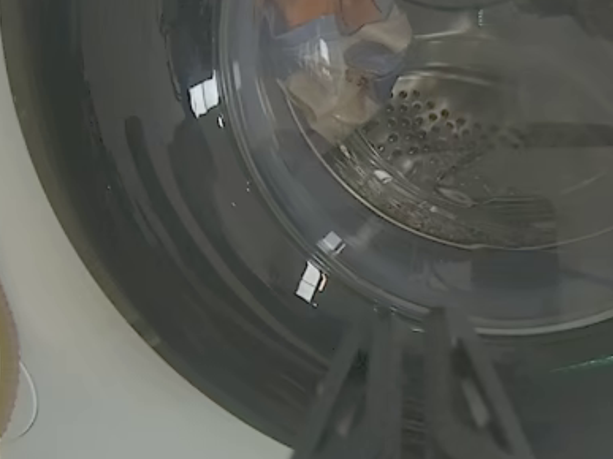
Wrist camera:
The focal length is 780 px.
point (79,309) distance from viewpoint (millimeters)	526
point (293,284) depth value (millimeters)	452
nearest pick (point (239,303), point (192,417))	point (239,303)
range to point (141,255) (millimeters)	440
